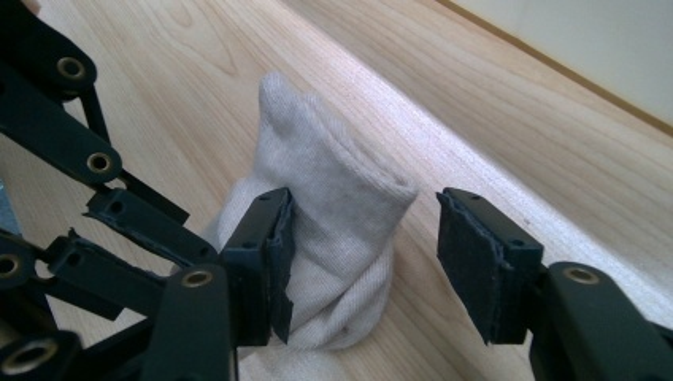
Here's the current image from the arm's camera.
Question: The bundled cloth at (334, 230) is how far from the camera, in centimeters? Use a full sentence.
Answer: From the viewpoint of this photo, the bundled cloth at (334, 230) is 8.2 cm away.

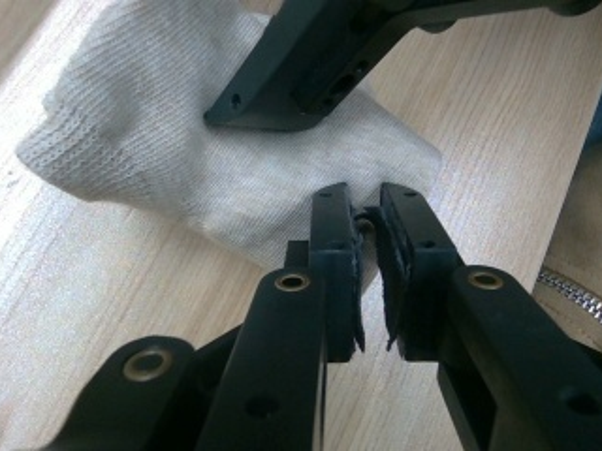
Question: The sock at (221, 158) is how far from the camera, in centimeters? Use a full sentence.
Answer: From the viewpoint of this photo, the sock at (221, 158) is 8.5 cm away.

